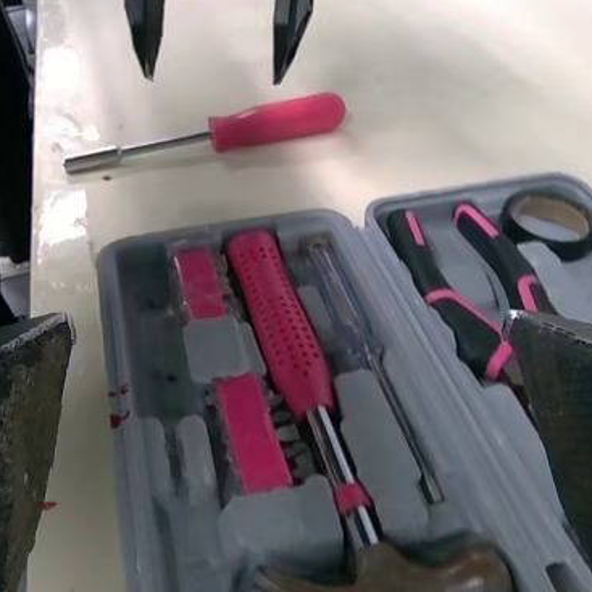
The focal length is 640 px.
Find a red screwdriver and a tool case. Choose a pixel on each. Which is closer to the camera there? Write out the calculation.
Red screwdriver: at (316, 113), depth ~ 38.5 cm
Tool case: at (199, 533), depth ~ 20.3 cm
Compare the depths: 20.3 < 38.5
Closer to the camera: tool case
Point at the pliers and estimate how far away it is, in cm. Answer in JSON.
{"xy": [481, 344], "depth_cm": 24.7}
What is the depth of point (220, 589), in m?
0.19
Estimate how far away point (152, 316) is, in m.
0.28
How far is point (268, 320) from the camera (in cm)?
25.9
